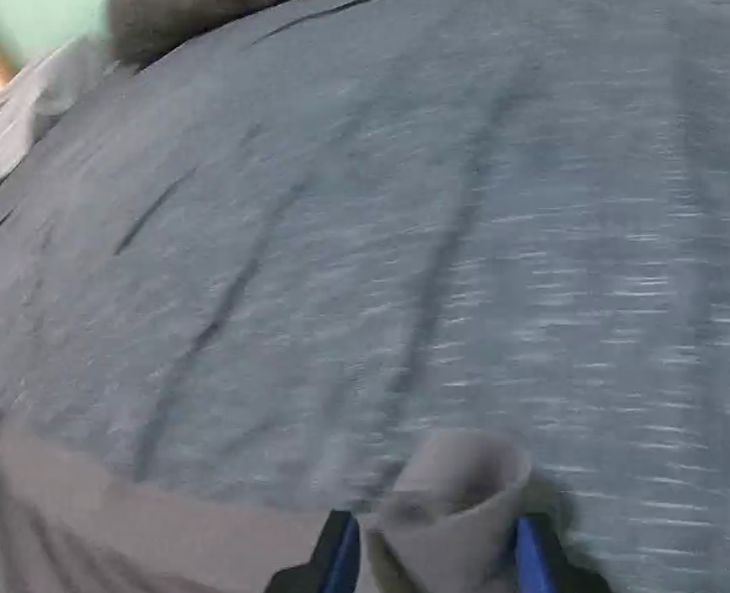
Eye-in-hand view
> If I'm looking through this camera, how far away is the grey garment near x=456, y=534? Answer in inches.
roughly 4.5 inches
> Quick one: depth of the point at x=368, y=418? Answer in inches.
roughly 7.1 inches
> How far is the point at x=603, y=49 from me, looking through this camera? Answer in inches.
roughly 12.6 inches
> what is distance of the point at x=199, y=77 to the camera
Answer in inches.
roughly 25.4 inches
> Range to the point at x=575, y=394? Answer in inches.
roughly 6.2 inches
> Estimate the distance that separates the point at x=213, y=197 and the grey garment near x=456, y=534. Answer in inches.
roughly 11.7 inches
